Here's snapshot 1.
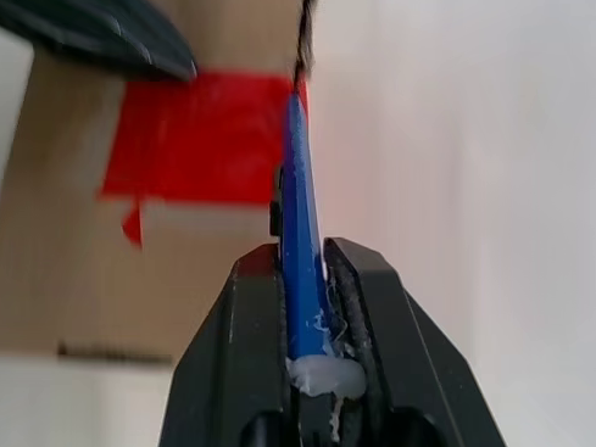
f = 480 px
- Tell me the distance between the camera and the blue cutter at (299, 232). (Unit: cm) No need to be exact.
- approx. 8 centimeters
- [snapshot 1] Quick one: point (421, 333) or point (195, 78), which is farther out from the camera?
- point (195, 78)
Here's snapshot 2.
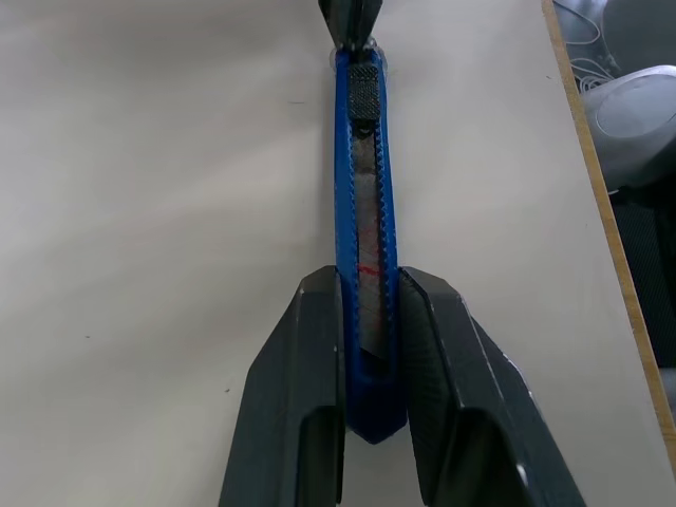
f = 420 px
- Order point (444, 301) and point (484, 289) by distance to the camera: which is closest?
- point (444, 301)
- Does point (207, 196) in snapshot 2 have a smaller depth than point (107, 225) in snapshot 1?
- yes
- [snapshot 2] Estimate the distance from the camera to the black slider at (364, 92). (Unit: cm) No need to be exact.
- approx. 12 centimeters
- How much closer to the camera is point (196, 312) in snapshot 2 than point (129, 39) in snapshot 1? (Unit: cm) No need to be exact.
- 4 centimeters
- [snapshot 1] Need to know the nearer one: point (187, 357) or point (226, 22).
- point (187, 357)
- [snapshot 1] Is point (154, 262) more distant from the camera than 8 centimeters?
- yes
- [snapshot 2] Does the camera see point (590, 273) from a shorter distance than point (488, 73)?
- yes
